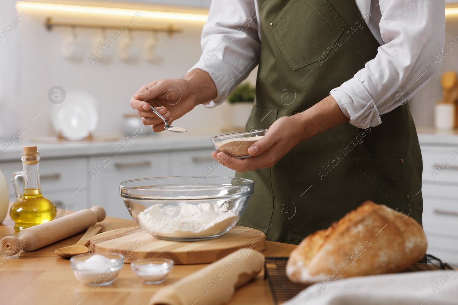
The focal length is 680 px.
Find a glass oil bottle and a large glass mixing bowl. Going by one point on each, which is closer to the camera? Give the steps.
Glass oil bottle: pixel (31, 194), depth: about 142.7 cm
Large glass mixing bowl: pixel (187, 205), depth: about 127.5 cm
Compare the depths: 127.5 < 142.7
Closer: large glass mixing bowl
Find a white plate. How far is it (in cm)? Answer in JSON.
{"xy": [75, 116], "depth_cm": 316.2}
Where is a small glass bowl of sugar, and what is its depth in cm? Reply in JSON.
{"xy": [97, 268], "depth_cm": 110.7}
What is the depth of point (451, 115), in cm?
347.3
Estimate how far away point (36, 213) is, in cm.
143.1
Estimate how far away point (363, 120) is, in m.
1.464
